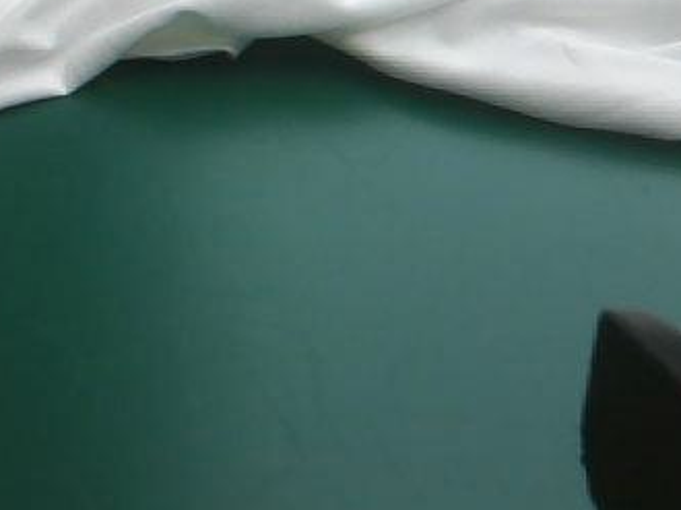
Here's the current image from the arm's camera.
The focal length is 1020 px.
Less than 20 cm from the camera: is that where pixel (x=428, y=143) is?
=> no
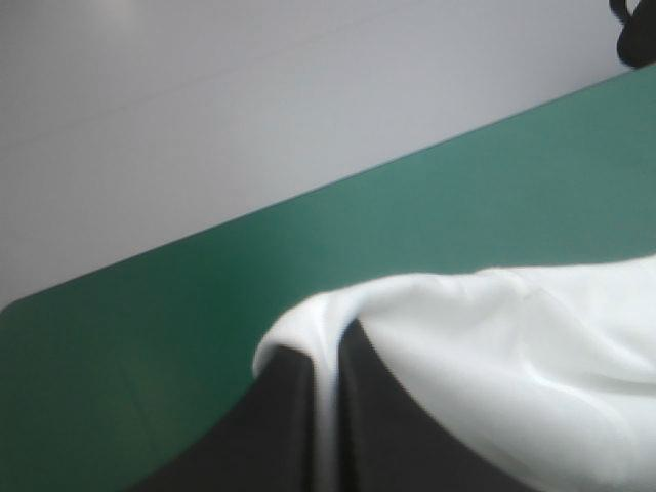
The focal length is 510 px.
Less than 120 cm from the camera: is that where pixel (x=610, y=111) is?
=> yes
